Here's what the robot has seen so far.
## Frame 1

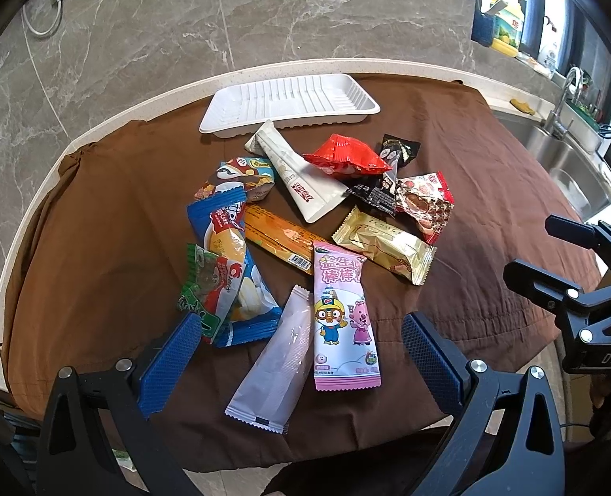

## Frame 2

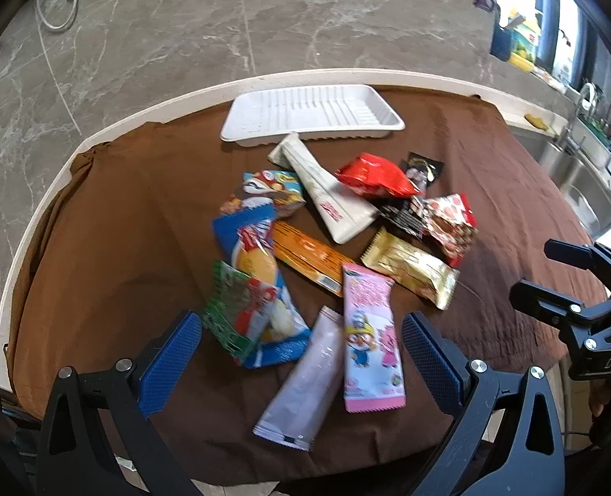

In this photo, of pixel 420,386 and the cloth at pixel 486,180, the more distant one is the cloth at pixel 486,180.
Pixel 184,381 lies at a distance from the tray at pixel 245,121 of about 459 millimetres.
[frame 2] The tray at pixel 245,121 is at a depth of 435 millimetres.
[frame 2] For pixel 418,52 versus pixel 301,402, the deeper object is pixel 418,52.
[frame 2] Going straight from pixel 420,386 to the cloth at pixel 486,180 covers 311 millimetres.
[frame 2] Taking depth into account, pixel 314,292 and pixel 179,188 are 262 millimetres apart.
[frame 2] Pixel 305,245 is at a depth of 244 millimetres.
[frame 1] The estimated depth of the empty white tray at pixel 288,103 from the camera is 436 millimetres.
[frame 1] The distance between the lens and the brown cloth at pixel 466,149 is 322 millimetres.
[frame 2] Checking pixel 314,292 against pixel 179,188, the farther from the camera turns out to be pixel 179,188.
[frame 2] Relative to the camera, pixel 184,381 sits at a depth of 188 millimetres.
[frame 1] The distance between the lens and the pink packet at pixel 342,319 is 190 millimetres.
